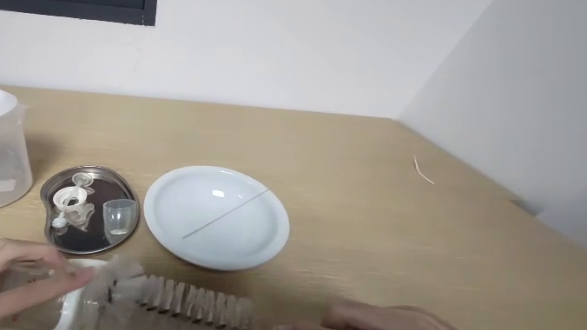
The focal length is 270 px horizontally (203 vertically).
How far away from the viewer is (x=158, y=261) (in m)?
0.360

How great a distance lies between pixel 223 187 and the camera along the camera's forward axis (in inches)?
17.06

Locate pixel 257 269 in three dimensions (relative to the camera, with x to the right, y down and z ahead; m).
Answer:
(-0.052, 0.177, 0.422)

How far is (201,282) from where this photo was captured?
1.206 ft

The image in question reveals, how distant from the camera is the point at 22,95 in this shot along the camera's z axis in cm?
48.6

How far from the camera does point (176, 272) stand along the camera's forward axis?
360 mm

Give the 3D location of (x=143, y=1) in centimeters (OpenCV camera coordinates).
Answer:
(-34.4, -54.4, 51.7)

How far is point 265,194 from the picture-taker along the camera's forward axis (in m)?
0.462

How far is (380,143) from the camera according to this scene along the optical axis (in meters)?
0.906

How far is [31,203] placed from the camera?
1.109 feet

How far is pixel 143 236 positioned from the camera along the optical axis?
382 millimetres

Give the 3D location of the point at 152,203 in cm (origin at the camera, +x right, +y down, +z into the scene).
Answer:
(-18.7, 8.0, 37.0)
